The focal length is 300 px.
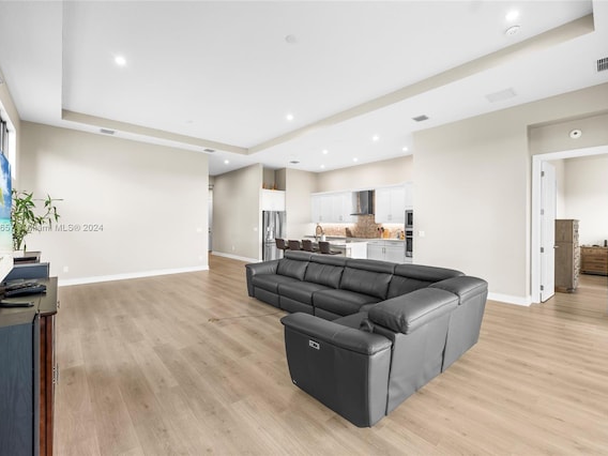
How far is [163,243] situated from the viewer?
732 centimetres

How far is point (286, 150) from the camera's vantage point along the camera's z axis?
751 centimetres

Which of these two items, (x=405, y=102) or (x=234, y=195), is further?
(x=234, y=195)

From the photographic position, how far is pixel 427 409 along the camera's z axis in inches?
80.7

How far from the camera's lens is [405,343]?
1.92 metres

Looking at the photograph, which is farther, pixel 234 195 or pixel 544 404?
pixel 234 195

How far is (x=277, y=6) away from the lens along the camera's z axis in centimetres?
276

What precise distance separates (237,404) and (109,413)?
33.6 inches

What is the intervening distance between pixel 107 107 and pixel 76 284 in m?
3.58

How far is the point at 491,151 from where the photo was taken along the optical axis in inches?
192

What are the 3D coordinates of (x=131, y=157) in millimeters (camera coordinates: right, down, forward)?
(-3946, -1604, 6827)

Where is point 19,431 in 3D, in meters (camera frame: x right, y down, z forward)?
(-1.28, 0.92, 1.35)

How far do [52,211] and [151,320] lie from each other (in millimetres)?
3804

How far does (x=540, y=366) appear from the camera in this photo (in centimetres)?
264

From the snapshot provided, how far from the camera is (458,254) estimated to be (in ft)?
17.4

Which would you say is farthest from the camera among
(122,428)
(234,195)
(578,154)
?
(234,195)

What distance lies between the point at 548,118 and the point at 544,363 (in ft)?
11.7

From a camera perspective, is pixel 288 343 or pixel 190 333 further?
pixel 190 333

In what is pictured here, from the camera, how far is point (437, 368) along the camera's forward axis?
2413 mm

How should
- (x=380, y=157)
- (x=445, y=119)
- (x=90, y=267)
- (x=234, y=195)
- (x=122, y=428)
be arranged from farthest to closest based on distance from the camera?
(x=234, y=195), (x=380, y=157), (x=90, y=267), (x=445, y=119), (x=122, y=428)

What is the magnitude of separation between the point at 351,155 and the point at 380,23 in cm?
520

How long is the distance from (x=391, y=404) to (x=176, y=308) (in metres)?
3.55

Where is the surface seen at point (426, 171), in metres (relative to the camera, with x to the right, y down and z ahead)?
(2.39, -1.10, 5.73)
